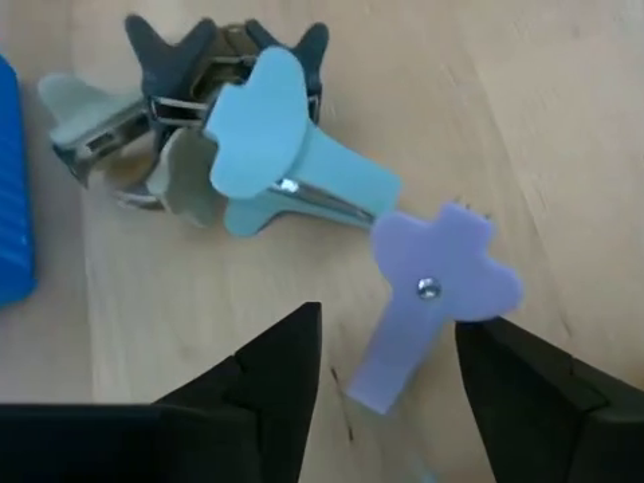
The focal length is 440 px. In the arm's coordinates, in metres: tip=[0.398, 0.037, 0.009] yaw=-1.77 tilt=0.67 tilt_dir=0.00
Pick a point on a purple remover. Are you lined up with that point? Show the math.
Purple remover: pixel (431, 302)
Spot straight below the gripper: (387, 321)
Gap right in the image ~ 0.010 m
Gap up in the image ~ 0.002 m
Image right, in the arm's axes = (cos(yaw), sin(yaw)) = (cos(-1.77), sin(-1.77)) = (-0.198, -0.980)
Image up, in the arm's axes = (-sin(yaw), cos(yaw)) = (0.980, -0.198)
Move = gap right * image right + gap up * image up = 0.010 * (-0.198, -0.980) + 0.002 * (0.980, -0.198) = (0.000, -0.010) m
Target = tip + move = (0.398, 0.037) + (0.000, -0.010) = (0.398, 0.027) m
Distance to move = sqrt(0.000**2 + (-0.010)**2) = 0.010 m
Lined up (within 0.02 m)? 0.010 < 0.02, so yes
